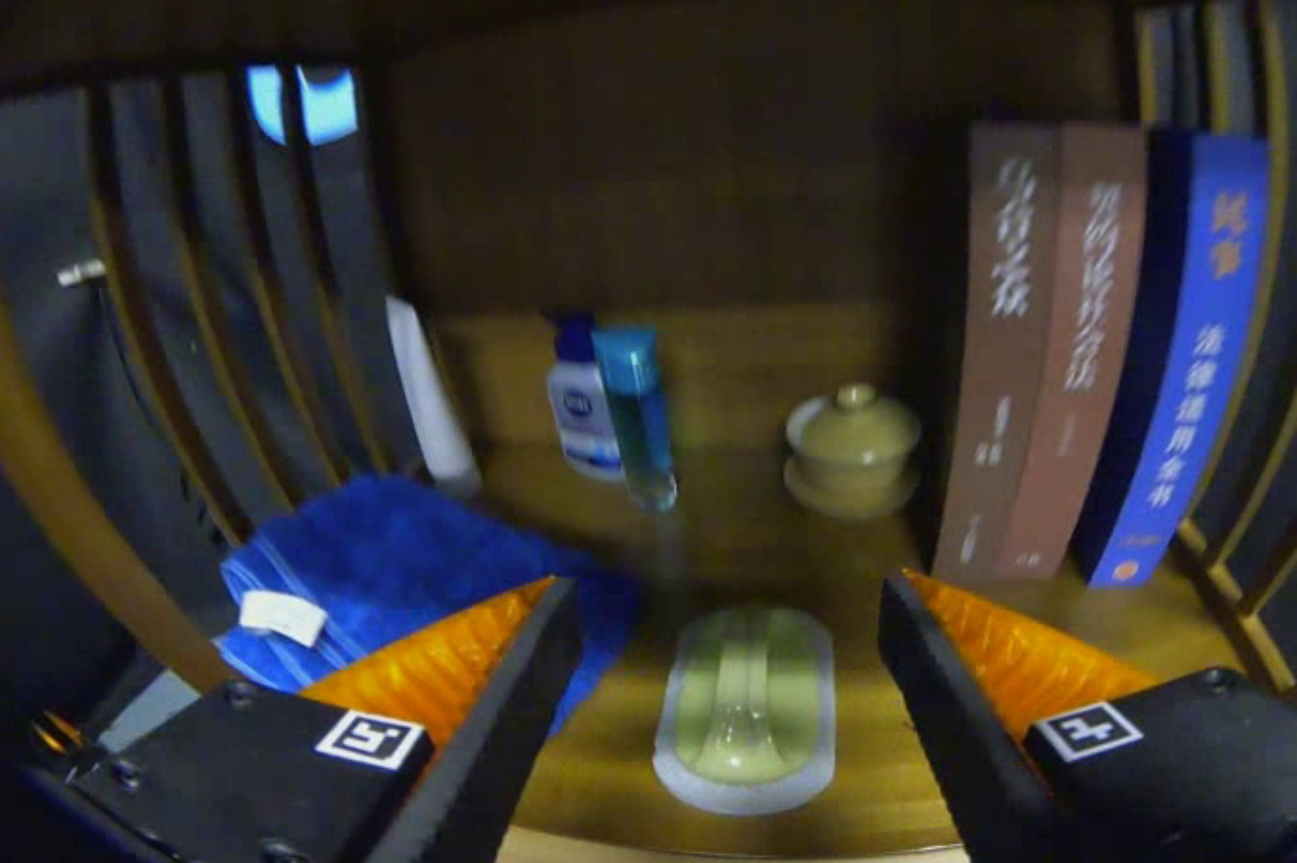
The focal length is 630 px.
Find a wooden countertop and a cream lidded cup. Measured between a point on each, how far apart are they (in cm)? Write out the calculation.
Wooden countertop: at (736, 529), depth ~ 37.0 cm
Cream lidded cup: at (852, 449), depth ~ 34.5 cm
Difference across the image ~ 9.1 cm
Depth difference = 37.0 - 34.5 = 2.5 cm
Distance = sqrt(difference across the image**2 + depth difference**2) = sqrt(9.1**2 + 2.5**2) = 9.4 cm
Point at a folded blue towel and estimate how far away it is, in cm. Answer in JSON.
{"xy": [390, 579], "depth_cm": 24.6}
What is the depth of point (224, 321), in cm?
24.9
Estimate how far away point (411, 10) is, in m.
0.263
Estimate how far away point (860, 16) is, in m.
0.329
